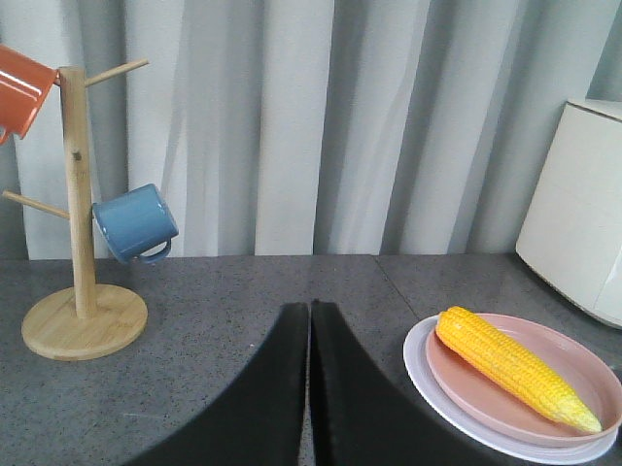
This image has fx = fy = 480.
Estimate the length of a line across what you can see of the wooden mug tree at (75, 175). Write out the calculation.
Actual size ≈ 29.3 cm
Edges: (75, 67), (75, 359)
Apparent size = 359 − 67 = 292 px
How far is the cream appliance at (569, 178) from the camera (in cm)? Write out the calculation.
Actual size ≈ 31.0 cm
Edges: (569, 101), (569, 299)
Apparent size = 299 − 101 = 198 px
Depth = focal length × actual size ÷ apparent size = 480 × 31.0 ÷ 198 = 75.2 cm
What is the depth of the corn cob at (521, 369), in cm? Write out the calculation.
Actual size ≈ 4.9 cm
Edges: (507, 390), (534, 353)
Apparent size = √((534 − 507)² + (390 − 353)²) = 46 px
Depth = focal length × actual size ÷ apparent size = 480 × 4.9 ÷ 46 = 51.1 cm
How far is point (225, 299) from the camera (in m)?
0.640
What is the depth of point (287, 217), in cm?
73.7
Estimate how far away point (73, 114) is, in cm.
45.0
